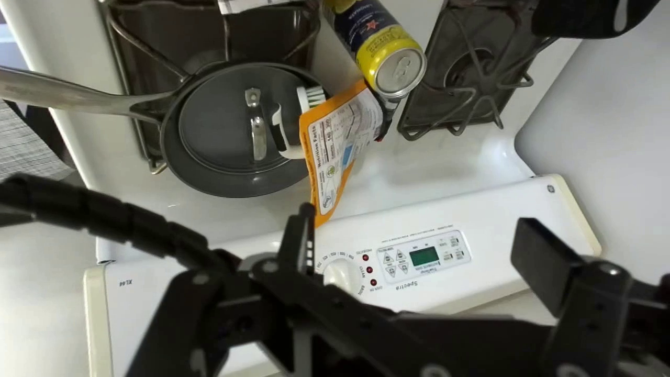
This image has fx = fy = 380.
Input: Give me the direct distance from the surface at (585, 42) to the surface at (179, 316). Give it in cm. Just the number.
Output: 75.3
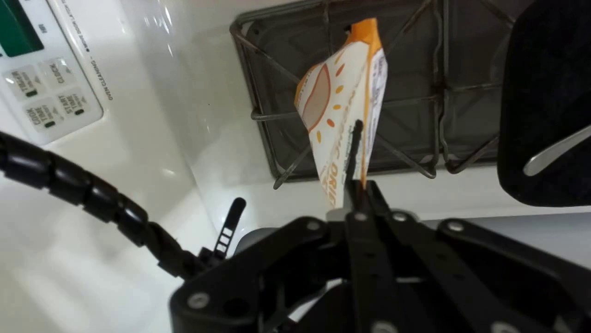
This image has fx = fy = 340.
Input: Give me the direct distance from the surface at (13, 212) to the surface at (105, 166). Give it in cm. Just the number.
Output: 6.1
